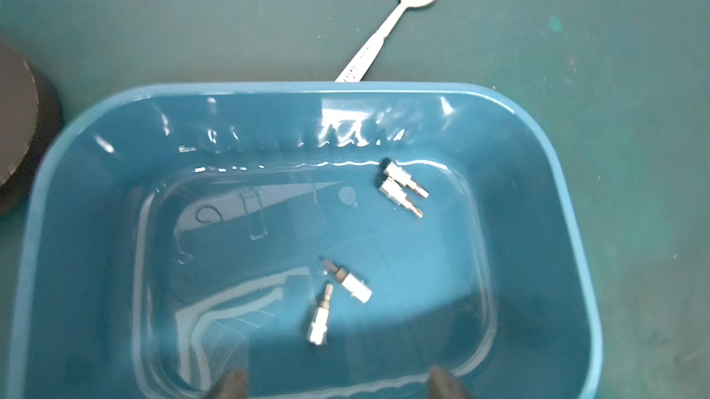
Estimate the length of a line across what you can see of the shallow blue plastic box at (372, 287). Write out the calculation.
Actual span ≈ 23.7 cm
Endpoints: (17, 289), (591, 287)
Span in pixels = √((591 − 17)² + (289 − 287)²) = 574 px
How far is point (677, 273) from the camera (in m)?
0.224
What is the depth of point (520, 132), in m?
0.159
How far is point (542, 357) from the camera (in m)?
0.158
